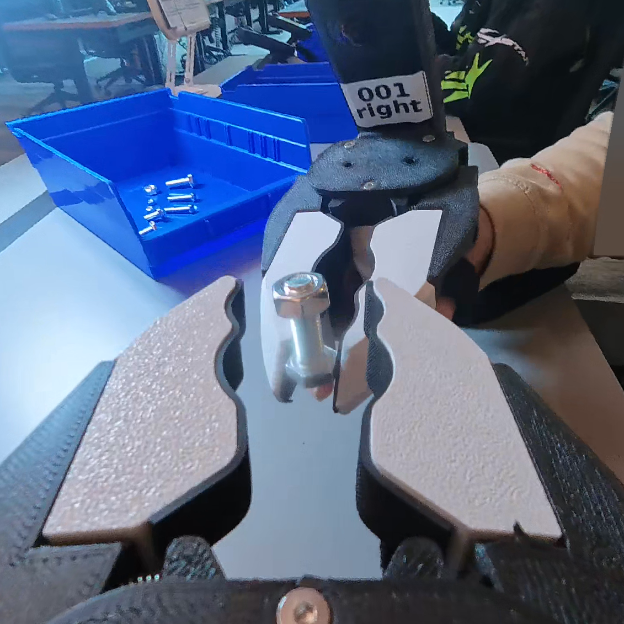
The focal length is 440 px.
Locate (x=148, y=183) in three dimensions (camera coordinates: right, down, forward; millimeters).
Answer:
(-228, -180, 613)

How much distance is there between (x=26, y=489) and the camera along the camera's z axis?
2.63 inches

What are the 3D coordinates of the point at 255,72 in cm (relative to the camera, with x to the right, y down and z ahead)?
(-12.2, -51.3, 94.2)

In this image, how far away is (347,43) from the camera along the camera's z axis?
0.612ft

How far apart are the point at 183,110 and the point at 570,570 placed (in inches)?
26.57

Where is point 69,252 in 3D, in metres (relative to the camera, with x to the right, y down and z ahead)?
(-0.260, -0.065, 0.471)

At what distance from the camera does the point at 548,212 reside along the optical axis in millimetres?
315

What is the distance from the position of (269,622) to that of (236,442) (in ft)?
0.098

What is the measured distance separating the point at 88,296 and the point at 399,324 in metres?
0.376

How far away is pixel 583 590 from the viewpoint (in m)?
0.057

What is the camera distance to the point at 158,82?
153.18 inches

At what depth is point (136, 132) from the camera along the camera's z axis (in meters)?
0.612

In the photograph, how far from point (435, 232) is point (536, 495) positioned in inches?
4.97

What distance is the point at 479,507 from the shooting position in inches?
2.60

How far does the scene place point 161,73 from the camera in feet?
12.916

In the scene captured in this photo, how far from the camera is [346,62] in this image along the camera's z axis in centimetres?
19.6
